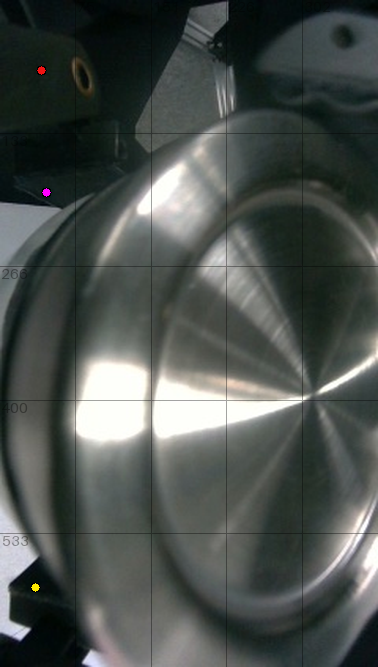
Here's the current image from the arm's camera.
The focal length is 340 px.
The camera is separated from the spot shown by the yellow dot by 2.9 in.
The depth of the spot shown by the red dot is 2.2 in.
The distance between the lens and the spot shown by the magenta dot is 3.2 in.
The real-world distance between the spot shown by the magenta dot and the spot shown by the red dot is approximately 1.1 in.
